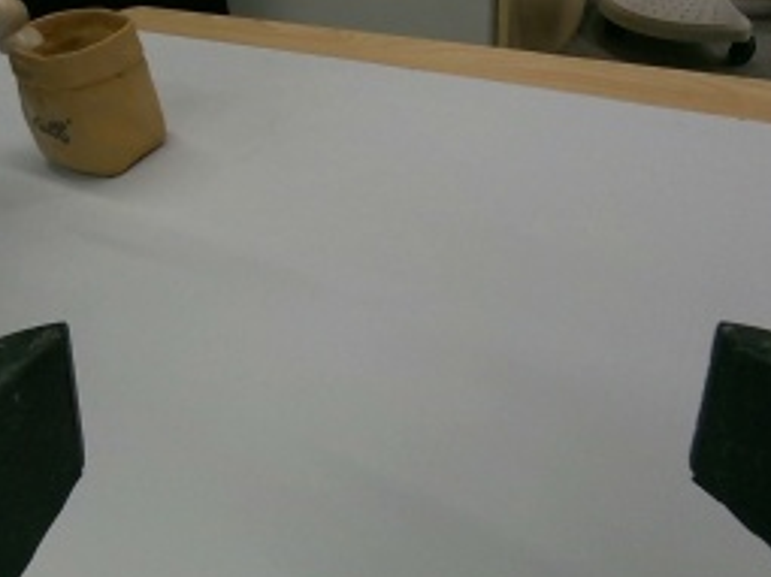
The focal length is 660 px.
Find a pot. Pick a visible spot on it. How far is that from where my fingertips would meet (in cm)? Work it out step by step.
Where the fingertips would meet: at (377, 342), depth ≈ 11.2 cm
Pot: at (89, 92), depth ≈ 36.2 cm
Ahead = object depth - fingertip depth = 36.2 - 11.2 = 25.0 cm
Right of the fingertips ≈ -13.9 cm
Down from the fingertips ≈ -12.4 cm
Distance = √(ahead² + right² + down²) = √(25.0² + (-13.9)² + (-12.4)²) = 31.2 cm
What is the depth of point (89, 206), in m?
0.372
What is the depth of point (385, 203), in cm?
33.6
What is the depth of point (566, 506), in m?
0.201
